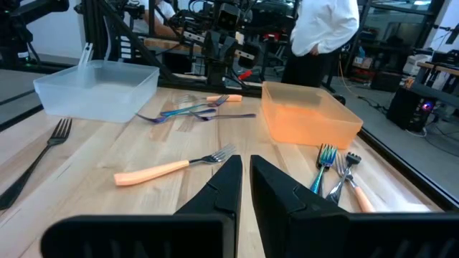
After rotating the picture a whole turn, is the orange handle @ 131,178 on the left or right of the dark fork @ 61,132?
Right.
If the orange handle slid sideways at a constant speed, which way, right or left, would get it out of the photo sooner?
Left.
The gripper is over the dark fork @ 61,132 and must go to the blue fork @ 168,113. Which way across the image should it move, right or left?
Right.
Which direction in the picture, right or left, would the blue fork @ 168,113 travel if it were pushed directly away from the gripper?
Left.
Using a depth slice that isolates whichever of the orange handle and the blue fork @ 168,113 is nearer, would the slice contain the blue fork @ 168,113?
No.
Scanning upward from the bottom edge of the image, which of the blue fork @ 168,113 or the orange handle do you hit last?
The blue fork.
